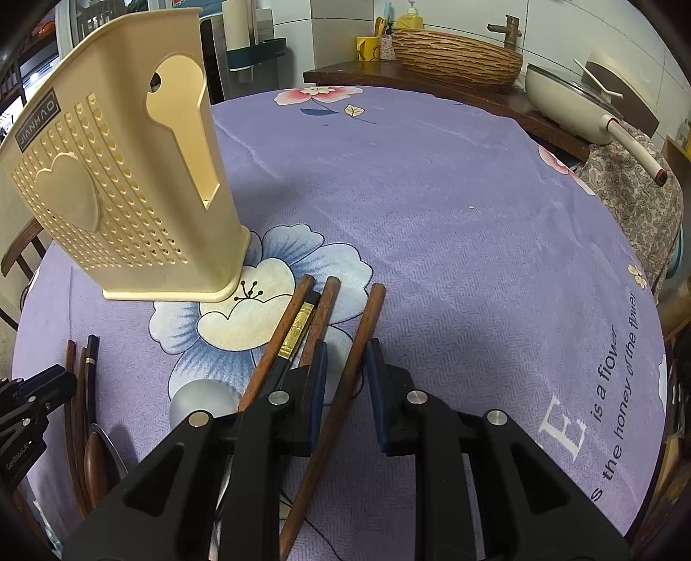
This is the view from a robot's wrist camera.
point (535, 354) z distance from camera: 115 millimetres.
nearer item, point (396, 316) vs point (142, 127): Point (142, 127).
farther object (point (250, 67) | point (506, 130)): Point (250, 67).
